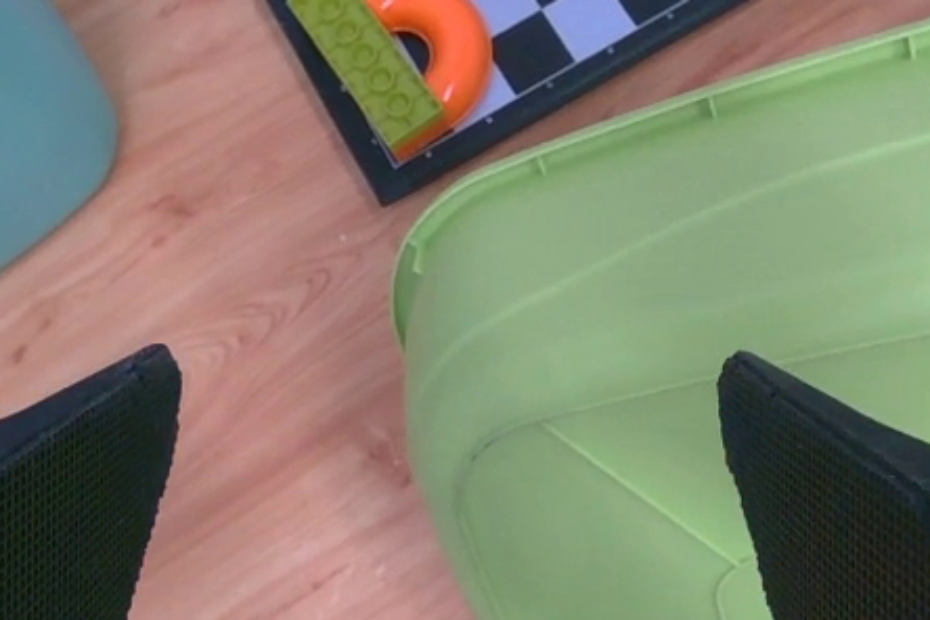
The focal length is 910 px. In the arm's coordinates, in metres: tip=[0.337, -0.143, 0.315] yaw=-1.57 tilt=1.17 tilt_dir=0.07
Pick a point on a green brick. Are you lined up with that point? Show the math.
Green brick: pixel (363, 53)
Going straight down, the gripper lands at: (542, 473)
Error right in the picture ≈ -0.084 m
Error up in the picture ≈ 0.197 m
Picture right, in the arm's axes = (cos(yaw), sin(yaw)) = (cos(-1.57), sin(-1.57)) = (0.001, -1.000)
Picture up, in the arm's axes = (-sin(yaw), cos(yaw)) = (1.000, 0.001)
Move = error right × picture right + error up × picture up = -0.084 × (0.001, -1.000) + 0.197 × (1.000, 0.001) = (0.197, 0.084) m
New position = tip + move = (0.337, -0.143) + (0.197, 0.084) = (0.534, -0.059) m
Length of the move = √(0.197² + 0.084²) = 0.214 m
Lined up (within 0.02 m)? 0.214 ≥ 0.02, so no
